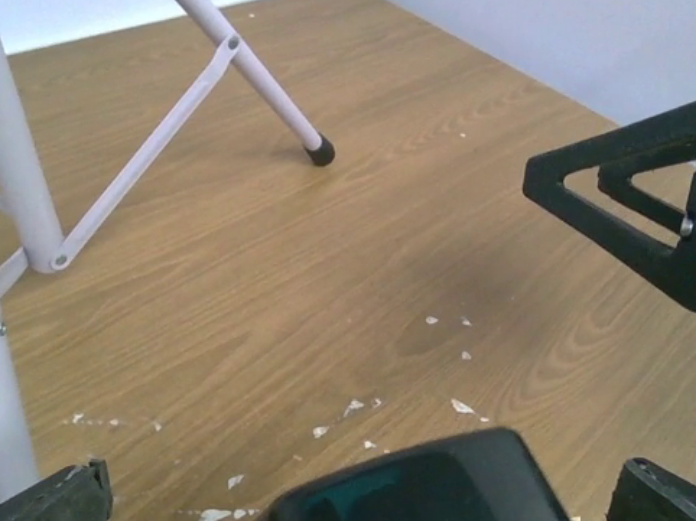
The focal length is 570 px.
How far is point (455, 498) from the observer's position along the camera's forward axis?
0.071 m

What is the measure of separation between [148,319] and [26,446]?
161mm

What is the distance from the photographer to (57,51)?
0.518m

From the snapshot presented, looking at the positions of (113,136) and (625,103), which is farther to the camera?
(625,103)

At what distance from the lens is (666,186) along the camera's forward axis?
497 mm

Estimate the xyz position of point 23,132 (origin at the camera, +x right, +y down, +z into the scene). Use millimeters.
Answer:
(-139, -55, 246)

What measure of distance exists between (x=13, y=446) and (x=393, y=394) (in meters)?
0.194

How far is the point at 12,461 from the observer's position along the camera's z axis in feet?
0.530

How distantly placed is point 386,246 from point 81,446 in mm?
224

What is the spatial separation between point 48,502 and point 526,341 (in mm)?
314

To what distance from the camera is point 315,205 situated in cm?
41.4

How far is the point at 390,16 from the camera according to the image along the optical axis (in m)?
0.673

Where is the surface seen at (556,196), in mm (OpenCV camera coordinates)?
(76, -23, 208)

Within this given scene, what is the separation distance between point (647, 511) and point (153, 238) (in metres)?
0.340

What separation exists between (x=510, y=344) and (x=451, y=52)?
397 millimetres

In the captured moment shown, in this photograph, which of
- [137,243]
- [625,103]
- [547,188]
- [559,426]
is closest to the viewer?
[547,188]

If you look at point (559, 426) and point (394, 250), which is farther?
point (394, 250)

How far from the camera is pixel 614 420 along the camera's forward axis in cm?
31.6

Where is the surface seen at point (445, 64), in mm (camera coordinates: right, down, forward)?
(103, -206, 608)

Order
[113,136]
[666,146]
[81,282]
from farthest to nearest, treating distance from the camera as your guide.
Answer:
1. [113,136]
2. [81,282]
3. [666,146]

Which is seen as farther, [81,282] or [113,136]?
[113,136]

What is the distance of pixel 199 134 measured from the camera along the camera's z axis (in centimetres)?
45.7

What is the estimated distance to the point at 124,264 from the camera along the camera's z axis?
0.350 m
